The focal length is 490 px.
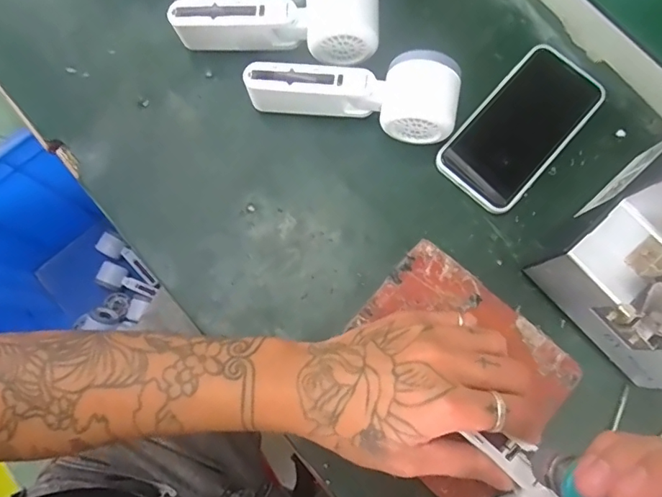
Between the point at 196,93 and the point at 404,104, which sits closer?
the point at 404,104

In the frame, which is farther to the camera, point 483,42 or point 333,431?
point 483,42

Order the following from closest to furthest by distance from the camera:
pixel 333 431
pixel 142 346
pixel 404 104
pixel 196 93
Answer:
pixel 333 431
pixel 142 346
pixel 404 104
pixel 196 93

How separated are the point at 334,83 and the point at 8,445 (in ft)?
1.065

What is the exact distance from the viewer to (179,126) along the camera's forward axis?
1.357ft

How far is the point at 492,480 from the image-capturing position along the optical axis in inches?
11.57

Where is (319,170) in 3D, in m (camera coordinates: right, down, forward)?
(-0.010, -0.065, 0.409)

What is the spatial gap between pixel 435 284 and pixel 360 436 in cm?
12.5

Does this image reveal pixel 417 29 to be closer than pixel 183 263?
No

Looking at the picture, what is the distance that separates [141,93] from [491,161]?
0.986ft

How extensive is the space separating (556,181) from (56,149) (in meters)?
0.419

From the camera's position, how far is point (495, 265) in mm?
394

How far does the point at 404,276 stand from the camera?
0.352 m

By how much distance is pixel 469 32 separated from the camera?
0.446 metres

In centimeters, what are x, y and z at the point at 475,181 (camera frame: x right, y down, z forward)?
(11.9, -5.5, 40.4)

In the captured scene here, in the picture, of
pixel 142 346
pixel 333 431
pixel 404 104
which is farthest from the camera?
pixel 404 104

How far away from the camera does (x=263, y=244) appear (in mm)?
394

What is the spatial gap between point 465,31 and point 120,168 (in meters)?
0.326

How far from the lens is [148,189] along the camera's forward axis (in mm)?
405

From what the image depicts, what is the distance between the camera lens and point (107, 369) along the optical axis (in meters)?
0.293

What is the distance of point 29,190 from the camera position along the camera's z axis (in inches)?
35.73

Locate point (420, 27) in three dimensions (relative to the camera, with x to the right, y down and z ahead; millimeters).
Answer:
(83, -204, 455)

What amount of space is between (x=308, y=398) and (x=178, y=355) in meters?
0.085
